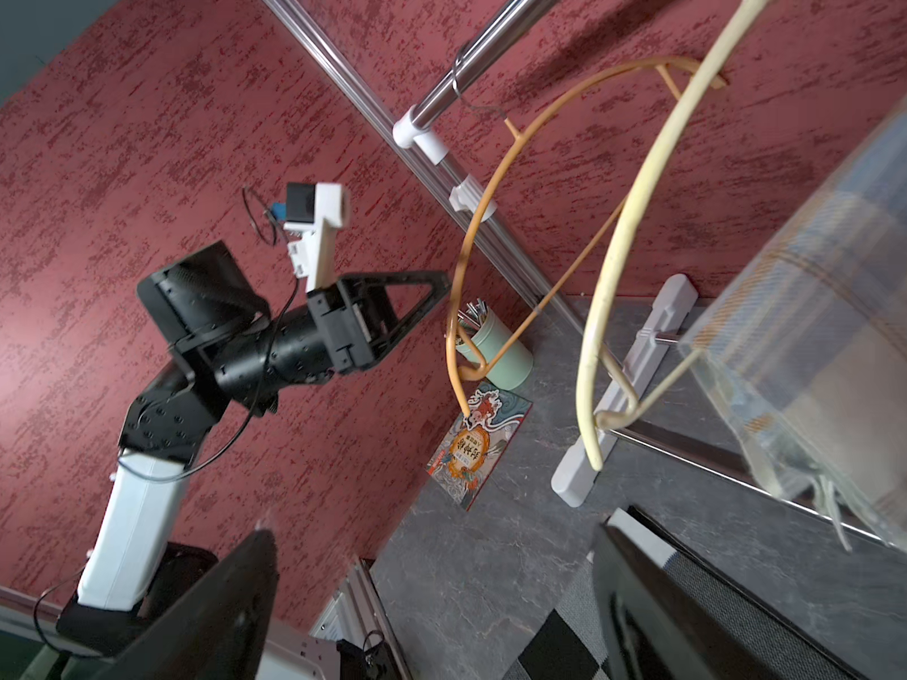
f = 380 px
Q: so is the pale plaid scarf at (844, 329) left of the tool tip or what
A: No.
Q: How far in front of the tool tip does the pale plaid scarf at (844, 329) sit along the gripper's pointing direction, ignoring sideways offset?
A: About 13.1 centimetres.
